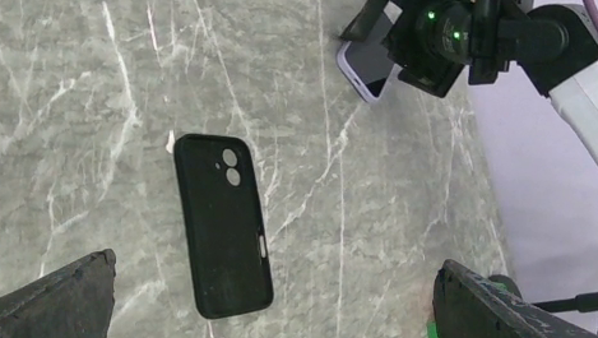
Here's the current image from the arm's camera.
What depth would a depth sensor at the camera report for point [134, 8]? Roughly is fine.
Approximately 46 centimetres.
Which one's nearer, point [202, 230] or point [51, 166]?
Point [51, 166].
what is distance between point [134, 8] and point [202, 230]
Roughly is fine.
Approximately 19 centimetres.
